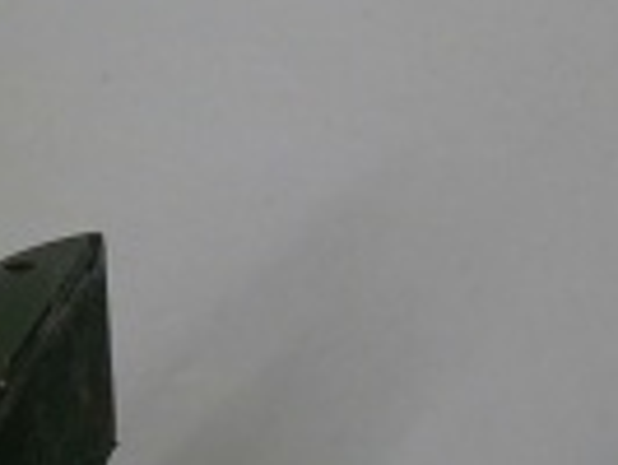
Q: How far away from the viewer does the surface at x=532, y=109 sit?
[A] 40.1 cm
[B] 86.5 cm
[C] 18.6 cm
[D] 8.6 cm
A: C
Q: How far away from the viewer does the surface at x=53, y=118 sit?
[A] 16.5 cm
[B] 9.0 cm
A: A
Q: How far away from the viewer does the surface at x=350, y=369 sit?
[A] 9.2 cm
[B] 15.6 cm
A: B
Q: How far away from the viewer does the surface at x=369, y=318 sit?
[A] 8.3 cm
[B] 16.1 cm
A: B
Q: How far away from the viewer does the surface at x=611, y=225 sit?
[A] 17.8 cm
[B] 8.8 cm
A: A
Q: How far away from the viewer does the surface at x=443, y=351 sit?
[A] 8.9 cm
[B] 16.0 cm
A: B
